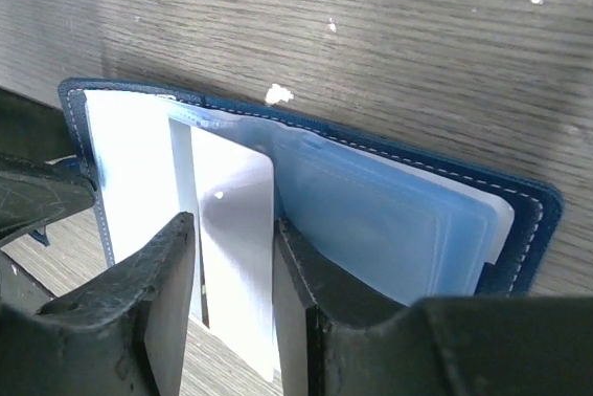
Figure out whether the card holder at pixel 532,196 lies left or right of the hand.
Right

